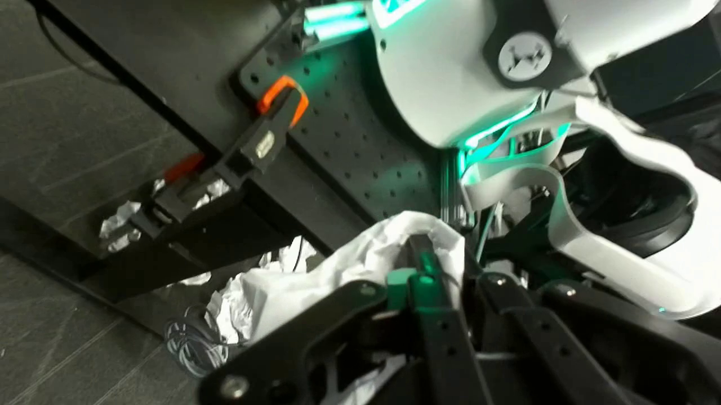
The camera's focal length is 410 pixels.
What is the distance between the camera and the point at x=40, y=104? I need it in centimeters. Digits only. 87.3
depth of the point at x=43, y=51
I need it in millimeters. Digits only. 902
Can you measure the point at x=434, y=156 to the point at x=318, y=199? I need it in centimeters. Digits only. 16.1
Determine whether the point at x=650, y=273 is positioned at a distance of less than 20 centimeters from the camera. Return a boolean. false
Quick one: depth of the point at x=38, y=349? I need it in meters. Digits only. 0.779
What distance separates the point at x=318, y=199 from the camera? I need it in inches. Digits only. 12.5
